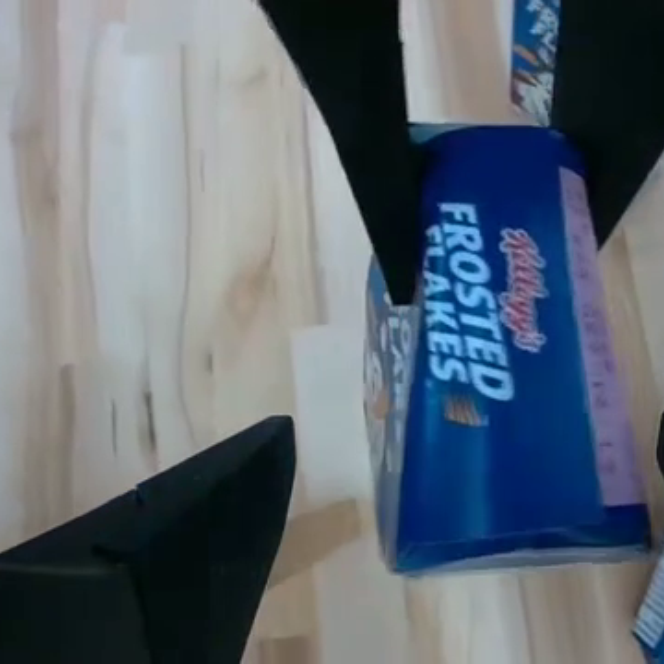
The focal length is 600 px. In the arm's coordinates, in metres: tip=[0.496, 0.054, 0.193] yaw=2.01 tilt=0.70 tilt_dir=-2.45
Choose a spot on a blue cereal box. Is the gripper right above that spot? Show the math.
Blue cereal box: pixel (508, 478)
Where the gripper would land: (476, 441)
Offset right in the image ≈ 0.007 m
Offset up in the image ≈ -0.009 m
Image right, in the arm's axes = (cos(yaw), sin(yaw)) = (cos(2.01), sin(2.01)) = (-0.425, 0.905)
Image up, in the arm's axes = (-sin(yaw), cos(yaw)) = (-0.905, -0.425)
Move = offset right * image right + offset up * image up = 0.007 * (-0.425, 0.905) + (-0.009) * (-0.905, -0.425) = (0.005, 0.010) m
Target = tip + move = (0.496, 0.054) + (0.005, 0.010) = (0.501, 0.064) m
Length of the move = sqrt(0.005^2 + 0.010^2) = 0.011 m
Lined up (within 0.02 m)? 0.011 < 0.02, so yes
